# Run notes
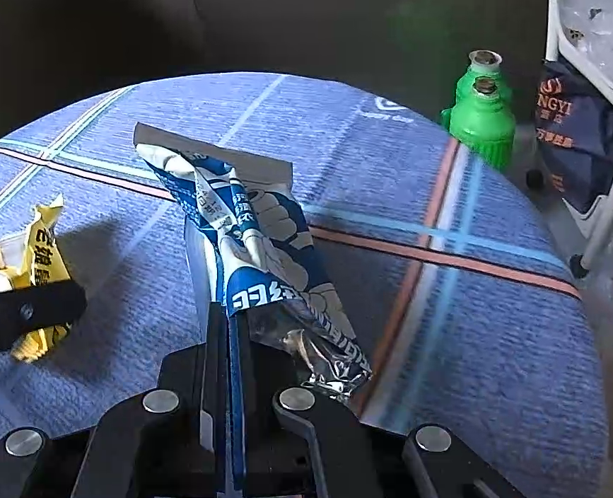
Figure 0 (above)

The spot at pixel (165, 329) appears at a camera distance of 19 centimetres.
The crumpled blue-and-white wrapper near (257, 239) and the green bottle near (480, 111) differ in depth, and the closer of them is the crumpled blue-and-white wrapper.
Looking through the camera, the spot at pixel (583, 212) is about 75 centimetres away.
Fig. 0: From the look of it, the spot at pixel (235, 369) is 9 centimetres from the camera.
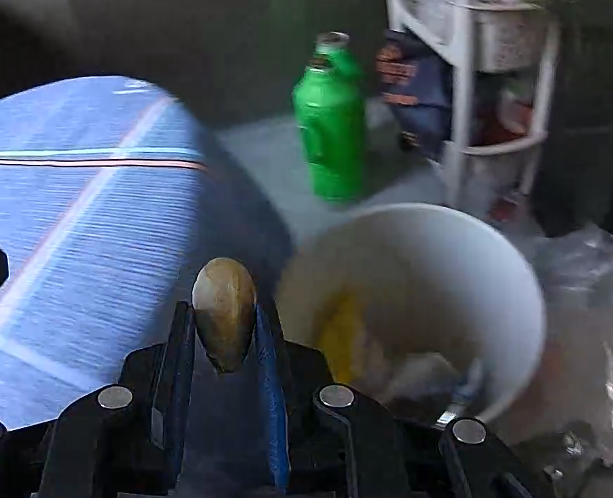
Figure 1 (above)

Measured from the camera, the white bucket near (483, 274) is 35 centimetres away.
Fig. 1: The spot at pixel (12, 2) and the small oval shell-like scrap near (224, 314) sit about 124 centimetres from each other.
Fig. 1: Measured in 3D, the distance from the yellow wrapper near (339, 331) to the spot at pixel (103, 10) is 103 centimetres.
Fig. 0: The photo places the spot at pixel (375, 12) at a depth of 90 centimetres.
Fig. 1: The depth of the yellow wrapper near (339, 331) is 39 centimetres.
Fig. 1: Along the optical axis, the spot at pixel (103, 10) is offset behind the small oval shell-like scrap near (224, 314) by 80 centimetres.
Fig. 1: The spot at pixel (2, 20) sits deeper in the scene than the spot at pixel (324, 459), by 79 centimetres.
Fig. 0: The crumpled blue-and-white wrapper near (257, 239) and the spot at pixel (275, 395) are 6 centimetres apart.
